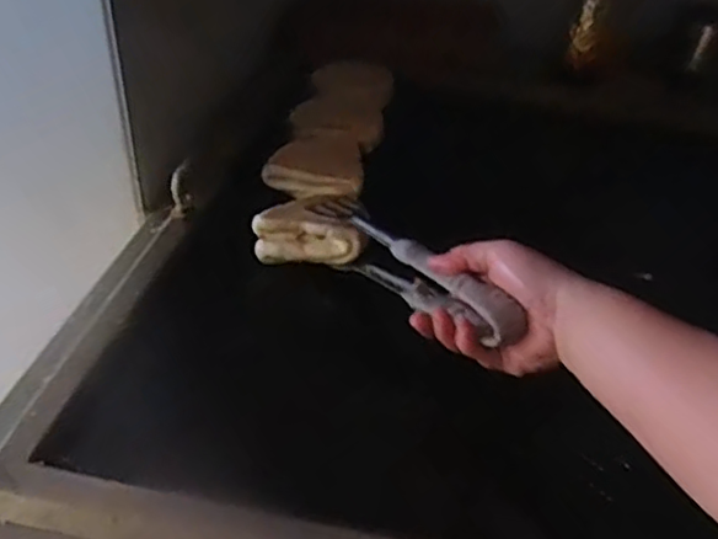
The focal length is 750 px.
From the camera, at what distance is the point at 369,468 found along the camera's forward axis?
2.198ft

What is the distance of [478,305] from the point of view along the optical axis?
496 mm

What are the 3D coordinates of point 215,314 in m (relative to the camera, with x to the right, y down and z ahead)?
(-0.128, 0.040, 0.684)

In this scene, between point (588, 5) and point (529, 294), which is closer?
point (529, 294)

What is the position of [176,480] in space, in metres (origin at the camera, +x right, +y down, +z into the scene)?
(-0.159, 0.185, 0.668)

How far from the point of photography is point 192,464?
67.3cm

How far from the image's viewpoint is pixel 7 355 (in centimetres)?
94.7

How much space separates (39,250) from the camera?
876 millimetres

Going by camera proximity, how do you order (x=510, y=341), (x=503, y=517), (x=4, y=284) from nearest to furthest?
(x=510, y=341) → (x=503, y=517) → (x=4, y=284)

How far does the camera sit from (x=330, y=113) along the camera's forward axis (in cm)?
83.4

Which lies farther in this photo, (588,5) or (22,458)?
(588,5)

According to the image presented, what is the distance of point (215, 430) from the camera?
679 millimetres

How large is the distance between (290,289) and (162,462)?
187mm

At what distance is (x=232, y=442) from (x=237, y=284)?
5.53 inches

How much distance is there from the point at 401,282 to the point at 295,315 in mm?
116

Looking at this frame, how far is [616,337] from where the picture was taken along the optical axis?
441mm

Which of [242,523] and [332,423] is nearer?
[242,523]

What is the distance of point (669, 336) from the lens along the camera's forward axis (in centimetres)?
42.3

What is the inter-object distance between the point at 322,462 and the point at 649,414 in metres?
0.331

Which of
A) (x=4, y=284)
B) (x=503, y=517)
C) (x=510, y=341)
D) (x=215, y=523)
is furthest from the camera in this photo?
(x=4, y=284)

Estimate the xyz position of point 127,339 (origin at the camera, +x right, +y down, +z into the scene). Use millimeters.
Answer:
(-203, 61, 673)

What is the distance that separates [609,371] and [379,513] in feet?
0.993

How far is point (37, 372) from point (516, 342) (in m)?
0.360
